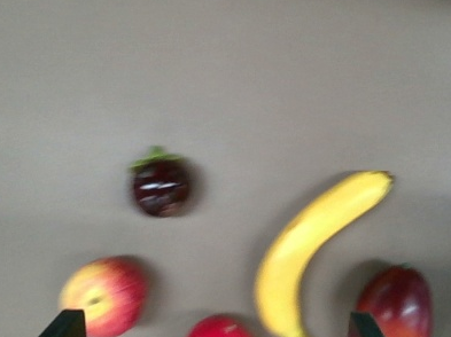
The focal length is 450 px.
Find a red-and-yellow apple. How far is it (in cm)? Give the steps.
Location: (103, 296)
Endpoints: (81, 267), (134, 322)
Apparent size = sqrt((134 - 81)**2 + (322 - 267)**2) = 76 px
Physical size ~ 7.1 cm
Depth = focal length * physical size / apparent size = 450 * 7.1 / 76 = 42.0 cm
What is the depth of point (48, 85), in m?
0.47
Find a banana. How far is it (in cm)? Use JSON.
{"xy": [304, 253], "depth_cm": 40.9}
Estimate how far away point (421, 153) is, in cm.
43.7
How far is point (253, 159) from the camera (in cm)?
45.3
